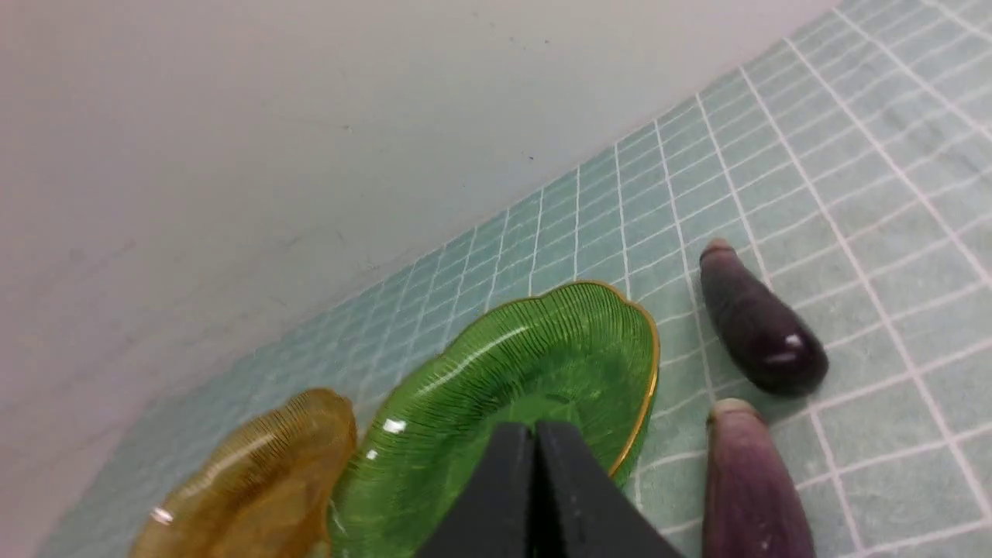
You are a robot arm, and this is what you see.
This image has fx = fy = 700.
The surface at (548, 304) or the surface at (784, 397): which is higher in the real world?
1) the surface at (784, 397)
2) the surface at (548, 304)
2
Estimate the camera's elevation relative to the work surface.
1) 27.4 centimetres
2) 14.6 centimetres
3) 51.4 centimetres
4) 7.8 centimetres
1
